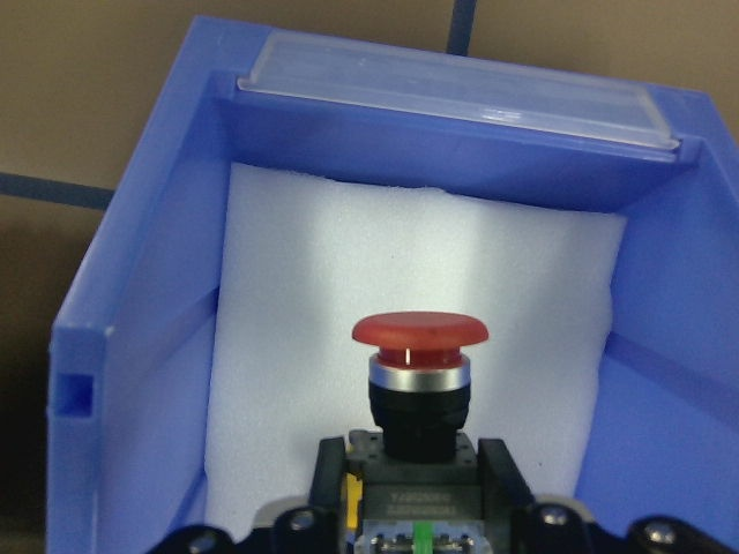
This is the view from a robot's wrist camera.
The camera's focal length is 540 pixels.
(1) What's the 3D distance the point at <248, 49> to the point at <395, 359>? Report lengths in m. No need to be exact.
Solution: 0.12 meters.
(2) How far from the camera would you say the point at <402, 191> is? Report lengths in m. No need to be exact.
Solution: 0.22 meters.
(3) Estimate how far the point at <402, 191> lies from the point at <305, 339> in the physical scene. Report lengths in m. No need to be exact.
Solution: 0.08 meters.
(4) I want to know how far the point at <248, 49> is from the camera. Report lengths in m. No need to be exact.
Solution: 0.19 meters.
